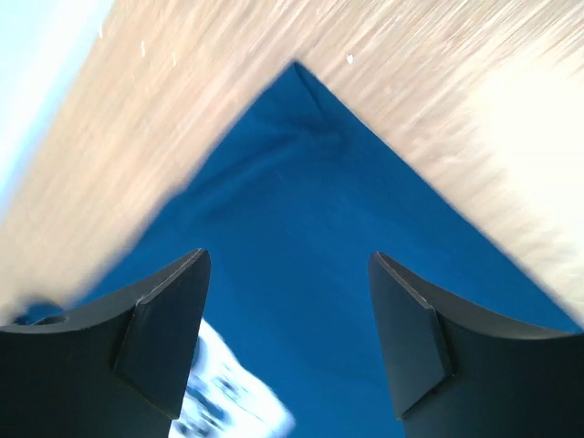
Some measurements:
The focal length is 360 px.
Prompt: The distance from the gripper fingertips to the navy cloth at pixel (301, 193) is what?
1) 0.085 metres 2) 0.121 metres 3) 0.173 metres
Response: 3

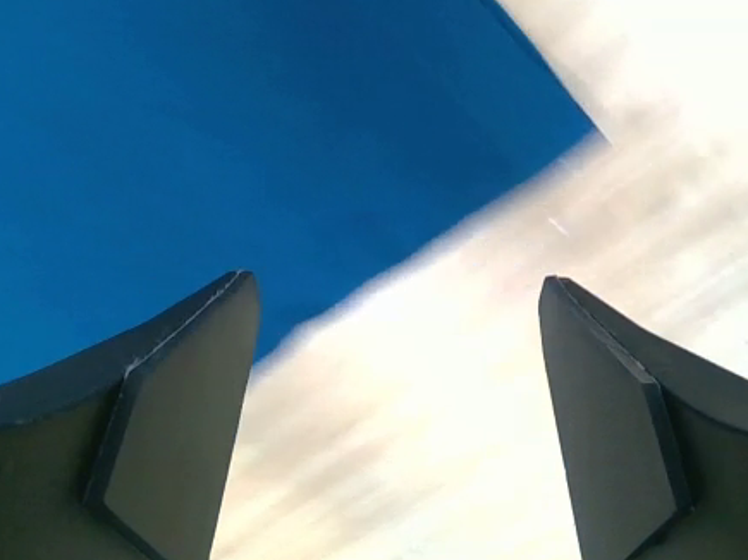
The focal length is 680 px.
Prompt: The distance from the gripper fingertips to the navy cloth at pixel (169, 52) is what?
1) 0.056 metres 2) 0.113 metres
Response: 2

